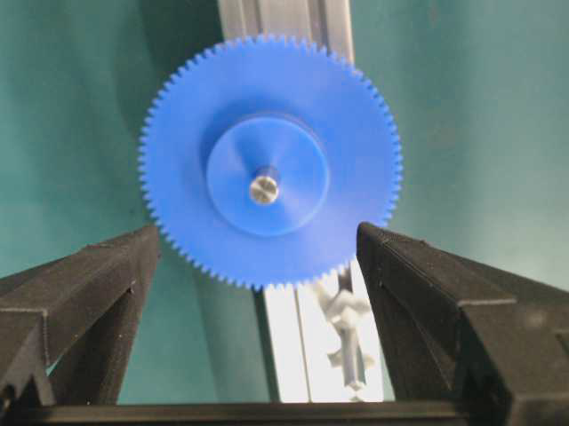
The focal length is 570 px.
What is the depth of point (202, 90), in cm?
23.4
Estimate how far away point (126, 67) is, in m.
0.294
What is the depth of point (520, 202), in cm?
30.5
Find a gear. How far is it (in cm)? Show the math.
Position in the image: (188, 169)
Endpoints: (179, 249), (358, 71)
Size in pixels = √((358 − 179)² + (249 − 71)²) = 252 px
Physical size ≈ 11.2 cm
Depth = focal length × physical size / size in pixels = 570 × 11.2 / 252 = 25.3 cm
